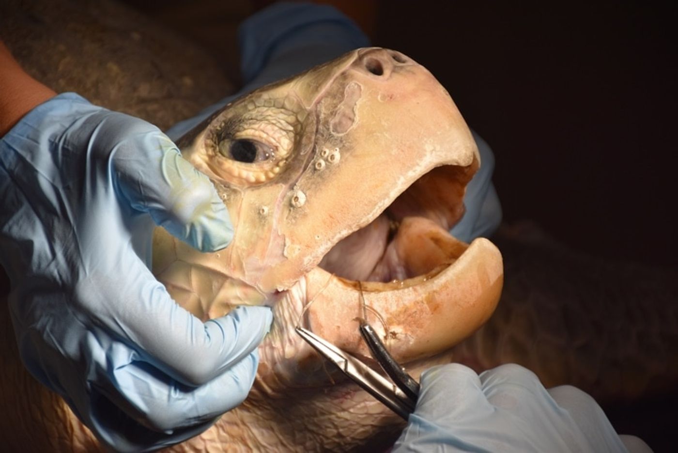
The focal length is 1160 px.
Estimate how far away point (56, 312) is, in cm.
53.1
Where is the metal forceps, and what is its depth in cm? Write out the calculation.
Location: (368, 376)
Edges: (296, 327), (415, 400)
Size in pixels = √((415 - 296)² + (400 - 327)²) = 140 px
Real size ≈ 6.5 cm
Depth = focal length × real size / size in pixels = 1160 × 6.5 / 140 = 53.9 cm
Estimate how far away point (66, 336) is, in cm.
52.7
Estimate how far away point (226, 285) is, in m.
0.543
